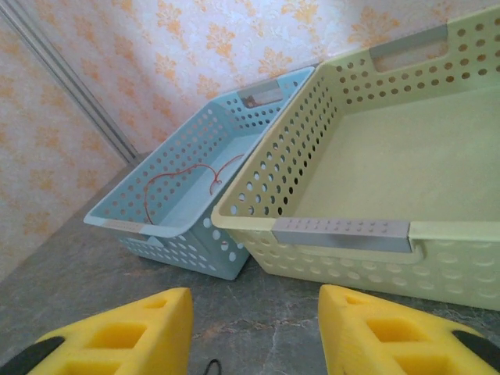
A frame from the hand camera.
If the blue basket at <118, 223> were picked up and set down at the yellow-green basket at <343, 232>, which way would it have moved across the image: left or right?
A. left B. right
-> B
Along the camera's depth axis, is the yellow-green basket at <343, 232> farther or closer than the blue basket at <118, 223>?
A. farther B. closer
-> B
